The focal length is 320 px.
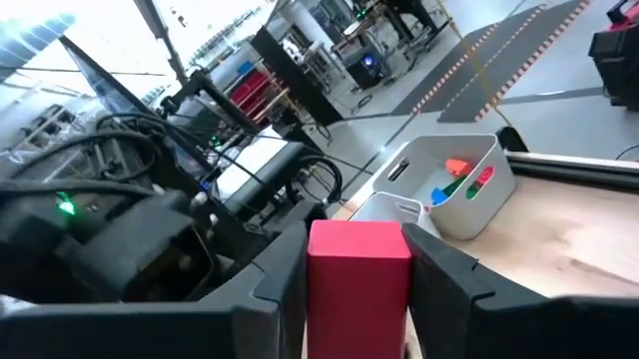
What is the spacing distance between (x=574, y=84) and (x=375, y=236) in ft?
7.983

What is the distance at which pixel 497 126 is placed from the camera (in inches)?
84.24

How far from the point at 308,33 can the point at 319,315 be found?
16.397ft

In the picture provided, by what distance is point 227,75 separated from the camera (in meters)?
4.265

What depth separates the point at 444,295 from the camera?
71 millimetres

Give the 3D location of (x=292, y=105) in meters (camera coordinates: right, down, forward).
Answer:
(-0.436, -1.051, 4.452)

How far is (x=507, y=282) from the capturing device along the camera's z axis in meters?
0.066

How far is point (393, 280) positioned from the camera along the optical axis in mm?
86

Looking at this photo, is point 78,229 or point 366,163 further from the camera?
point 366,163

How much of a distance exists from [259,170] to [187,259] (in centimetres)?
88.5

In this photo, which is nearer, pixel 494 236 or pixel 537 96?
pixel 494 236

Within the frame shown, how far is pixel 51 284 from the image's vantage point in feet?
0.557

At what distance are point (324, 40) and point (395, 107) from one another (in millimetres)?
1728

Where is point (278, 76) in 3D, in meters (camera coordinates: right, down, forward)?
(-0.607, -1.399, 4.294)

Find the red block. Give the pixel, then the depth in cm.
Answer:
[360,274], 8.6 cm

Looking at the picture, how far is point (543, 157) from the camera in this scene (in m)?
0.445

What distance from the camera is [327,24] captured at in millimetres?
4590
